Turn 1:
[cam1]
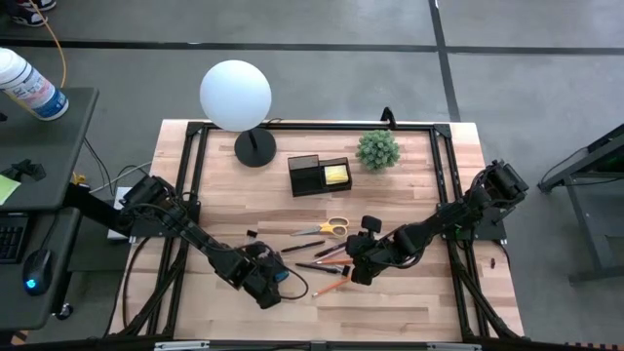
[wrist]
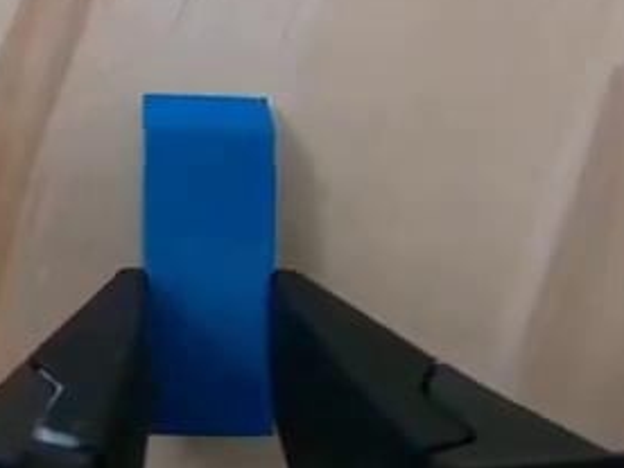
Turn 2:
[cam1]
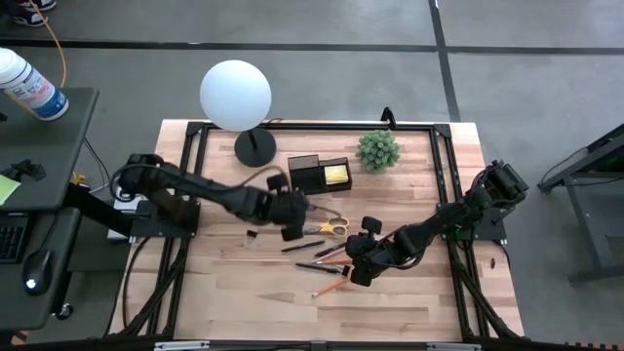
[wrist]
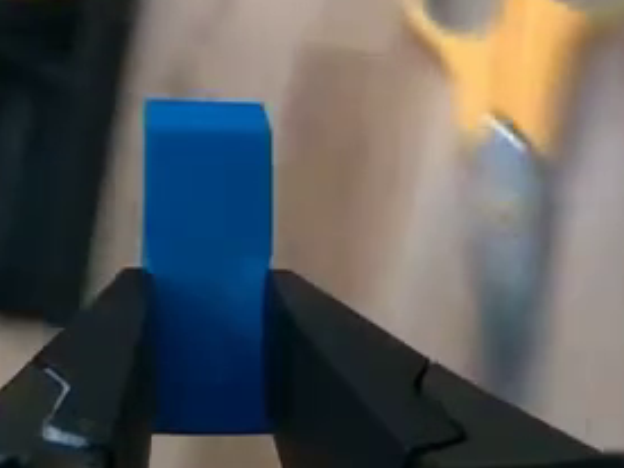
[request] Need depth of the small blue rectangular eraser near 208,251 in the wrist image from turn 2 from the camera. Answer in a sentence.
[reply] In camera coordinates, the small blue rectangular eraser near 208,251 in the wrist image from turn 2 has a depth of 99 mm.
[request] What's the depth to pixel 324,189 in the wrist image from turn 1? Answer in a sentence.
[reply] The estimated depth of pixel 324,189 in the wrist image from turn 1 from the camera is 121 mm.
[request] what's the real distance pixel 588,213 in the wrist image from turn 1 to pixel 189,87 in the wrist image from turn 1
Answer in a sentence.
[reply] Between pixel 588,213 in the wrist image from turn 1 and pixel 189,87 in the wrist image from turn 1, the distance is 71 mm.
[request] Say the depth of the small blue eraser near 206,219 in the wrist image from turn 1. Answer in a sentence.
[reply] The small blue eraser near 206,219 in the wrist image from turn 1 sits 102 mm from the camera.
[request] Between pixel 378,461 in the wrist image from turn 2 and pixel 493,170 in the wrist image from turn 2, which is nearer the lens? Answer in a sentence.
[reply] Of pixel 493,170 in the wrist image from turn 2 and pixel 378,461 in the wrist image from turn 2, the one in front from the camera's view is pixel 378,461 in the wrist image from turn 2.
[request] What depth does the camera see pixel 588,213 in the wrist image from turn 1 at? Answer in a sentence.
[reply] From where the picture was taken, pixel 588,213 in the wrist image from turn 1 is about 135 mm away.
